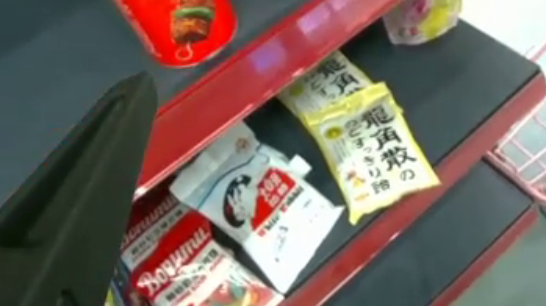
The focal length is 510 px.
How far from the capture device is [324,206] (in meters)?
0.72

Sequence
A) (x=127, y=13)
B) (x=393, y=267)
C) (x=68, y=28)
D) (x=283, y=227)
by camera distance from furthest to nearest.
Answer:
(x=393, y=267), (x=283, y=227), (x=68, y=28), (x=127, y=13)

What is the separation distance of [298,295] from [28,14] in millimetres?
461

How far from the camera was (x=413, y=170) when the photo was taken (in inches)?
27.71

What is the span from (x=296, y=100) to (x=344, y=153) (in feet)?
0.44

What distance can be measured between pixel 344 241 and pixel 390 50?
1.120 feet

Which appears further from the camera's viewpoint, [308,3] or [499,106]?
[499,106]

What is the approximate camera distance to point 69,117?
14.08 inches

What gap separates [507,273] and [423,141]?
0.53 metres

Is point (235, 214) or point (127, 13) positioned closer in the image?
point (127, 13)

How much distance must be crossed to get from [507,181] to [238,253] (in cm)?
67.0

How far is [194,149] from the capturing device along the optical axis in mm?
349

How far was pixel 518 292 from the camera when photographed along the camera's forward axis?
42.47 inches

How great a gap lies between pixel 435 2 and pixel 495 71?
14.5 cm

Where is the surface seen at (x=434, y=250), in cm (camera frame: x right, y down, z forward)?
(33.8, 20.4, 107.2)

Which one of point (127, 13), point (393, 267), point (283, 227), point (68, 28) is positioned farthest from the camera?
point (393, 267)

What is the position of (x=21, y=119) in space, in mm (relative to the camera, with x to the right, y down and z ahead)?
(-174, -24, 373)

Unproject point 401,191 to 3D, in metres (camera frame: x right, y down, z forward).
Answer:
(0.175, 0.052, 0.696)

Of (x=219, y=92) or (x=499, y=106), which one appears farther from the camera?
(x=499, y=106)

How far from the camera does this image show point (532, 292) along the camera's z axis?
1.07 metres

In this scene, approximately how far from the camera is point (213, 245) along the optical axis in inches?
27.41

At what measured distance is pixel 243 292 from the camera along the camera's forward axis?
691mm

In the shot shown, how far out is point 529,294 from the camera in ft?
3.52
